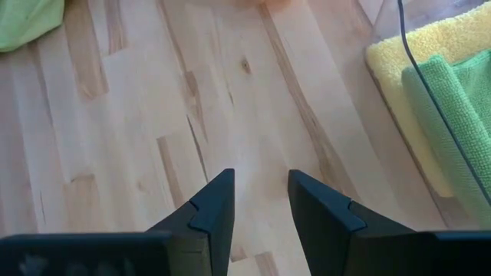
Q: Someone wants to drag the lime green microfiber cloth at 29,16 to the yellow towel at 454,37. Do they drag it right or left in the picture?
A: Right.
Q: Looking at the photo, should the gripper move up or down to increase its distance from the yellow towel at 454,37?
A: Down.
